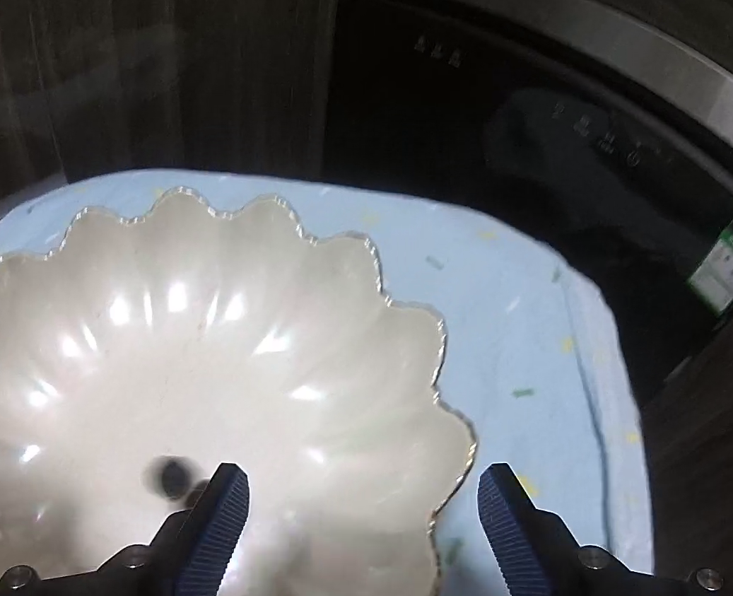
- Find the distance between point (82, 90) and the camera. [mm]
- It's 409 millimetres away.
- Between point (88, 276) and point (605, 565), how far is it, in mm?
- I get 288 millimetres.
- Where along the depth axis is point (599, 212), counting from the camera, in mm?
- Point (599, 212) sits about 355 millimetres away.
- What's the range from the camera to point (683, 253), in mm?
- About 295 millimetres from the camera.
- Please report the distance between the lens and point (605, 565). [mm]
- Roughly 63 millimetres from the viewpoint.
- Depth comparison between point (88, 276) and point (530, 537): which is farther?
- Point (88, 276), by depth.
- How far do you reckon point (599, 212) is from point (530, 537), in mm?
- It's about 358 millimetres.
